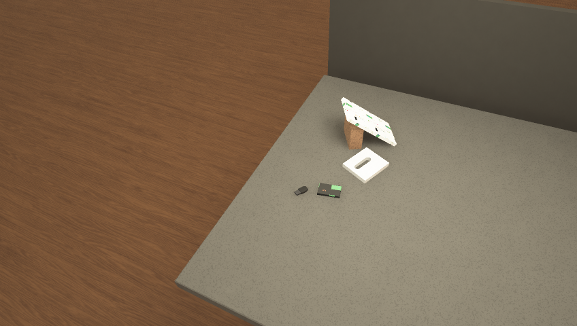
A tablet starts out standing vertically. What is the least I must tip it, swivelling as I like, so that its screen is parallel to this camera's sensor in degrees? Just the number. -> 47
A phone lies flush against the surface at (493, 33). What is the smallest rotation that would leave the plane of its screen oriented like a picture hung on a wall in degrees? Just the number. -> 0
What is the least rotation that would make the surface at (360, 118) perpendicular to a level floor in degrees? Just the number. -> 52
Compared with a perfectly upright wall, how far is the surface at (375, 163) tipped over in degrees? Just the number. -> 90
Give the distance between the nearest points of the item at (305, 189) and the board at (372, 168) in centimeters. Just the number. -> 11.5
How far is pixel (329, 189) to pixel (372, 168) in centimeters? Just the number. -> 12.6
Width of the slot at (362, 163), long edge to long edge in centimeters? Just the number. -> 1.5
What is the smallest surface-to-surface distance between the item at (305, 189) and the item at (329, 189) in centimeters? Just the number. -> 2.4
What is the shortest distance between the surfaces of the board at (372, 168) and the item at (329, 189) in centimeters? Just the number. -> 5.1
